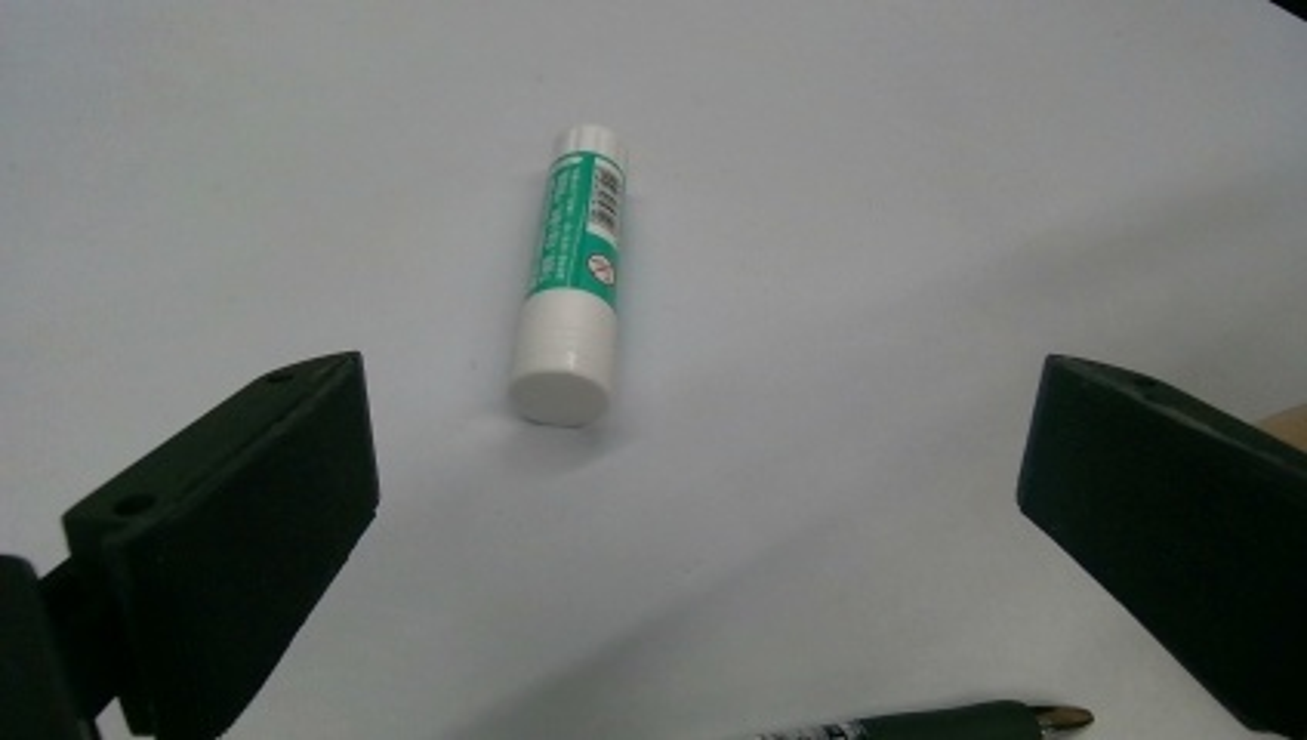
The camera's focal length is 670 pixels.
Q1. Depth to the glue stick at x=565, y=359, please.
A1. 15.8 centimeters

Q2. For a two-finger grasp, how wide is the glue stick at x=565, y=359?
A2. 2.1 centimeters

